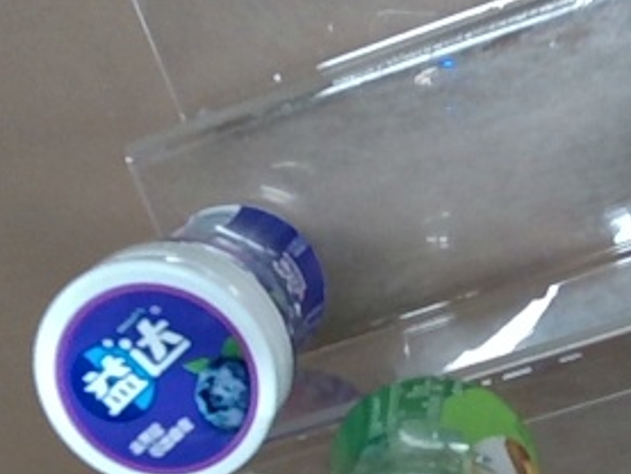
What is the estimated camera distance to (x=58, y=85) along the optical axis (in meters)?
0.37

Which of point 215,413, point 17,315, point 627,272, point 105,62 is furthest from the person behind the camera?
point 17,315

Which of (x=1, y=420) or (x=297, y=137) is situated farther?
(x=1, y=420)

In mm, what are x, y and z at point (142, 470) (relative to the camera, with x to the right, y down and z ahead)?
(-39, 53, 203)

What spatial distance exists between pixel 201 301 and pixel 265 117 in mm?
173

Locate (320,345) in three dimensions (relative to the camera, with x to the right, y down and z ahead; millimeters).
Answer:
(2, 45, 365)

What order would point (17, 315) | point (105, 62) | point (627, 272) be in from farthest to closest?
point (17, 315), point (105, 62), point (627, 272)

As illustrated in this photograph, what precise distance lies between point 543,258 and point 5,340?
22.9 cm

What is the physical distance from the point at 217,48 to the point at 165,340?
0.18m

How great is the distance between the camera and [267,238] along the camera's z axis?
0.25m

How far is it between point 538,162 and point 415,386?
0.16 metres

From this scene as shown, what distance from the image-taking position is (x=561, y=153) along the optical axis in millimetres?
334

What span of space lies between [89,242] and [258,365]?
7.95 inches

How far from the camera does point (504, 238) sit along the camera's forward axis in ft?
1.13

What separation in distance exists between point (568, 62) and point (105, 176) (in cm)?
18.7

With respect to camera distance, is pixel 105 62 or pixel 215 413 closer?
pixel 215 413

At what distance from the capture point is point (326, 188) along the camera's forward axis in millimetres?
354

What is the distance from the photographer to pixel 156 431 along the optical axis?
20.0 cm

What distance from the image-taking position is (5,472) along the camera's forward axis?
405mm

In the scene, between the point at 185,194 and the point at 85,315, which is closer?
the point at 85,315

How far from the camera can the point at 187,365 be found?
19.6 centimetres

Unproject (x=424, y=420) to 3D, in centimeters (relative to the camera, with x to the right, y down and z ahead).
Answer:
(2.3, 3.9, 18.4)

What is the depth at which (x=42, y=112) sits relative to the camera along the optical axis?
14.65 inches
